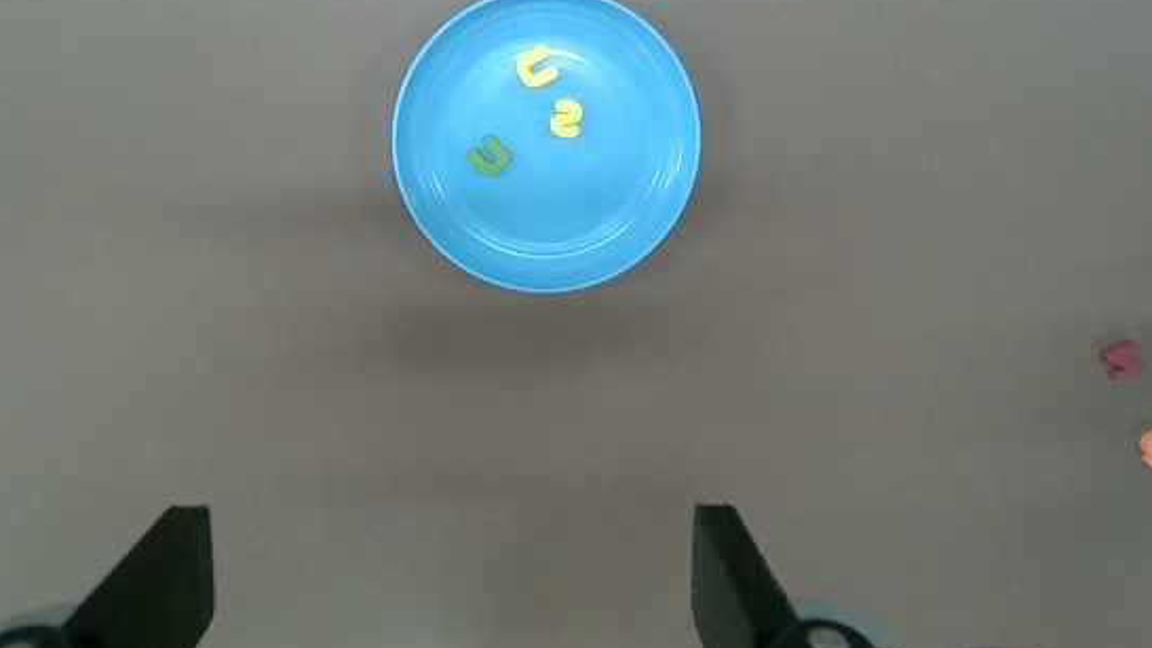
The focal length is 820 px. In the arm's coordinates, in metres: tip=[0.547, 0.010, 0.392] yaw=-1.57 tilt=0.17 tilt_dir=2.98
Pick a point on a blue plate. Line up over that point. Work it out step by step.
Blue plate: pixel (545, 121)
Spot straight below the gripper: (506, 160)
Offset right in the image ≈ 0.026 m
Offset up in the image ≈ 0.026 m
Image right, in the arm's axes = (cos(yaw), sin(yaw)) = (cos(-1.57), sin(-1.57)) = (0.001, -1.000)
Image up, in the arm's axes = (-sin(yaw), cos(yaw)) = (1.000, 0.001)
Move = offset right * image right + offset up * image up = 0.026 * (0.001, -1.000) + 0.026 * (1.000, 0.001) = (0.026, -0.026) m
New position = tip + move = (0.547, 0.010) + (0.026, -0.026) = (0.573, -0.016) m
Length of the move = sqrt(0.026^2 + (-0.026)^2) = 0.037 m
Lined up to begin with (within 0.02 m)? 0.037 >= 0.02, so no
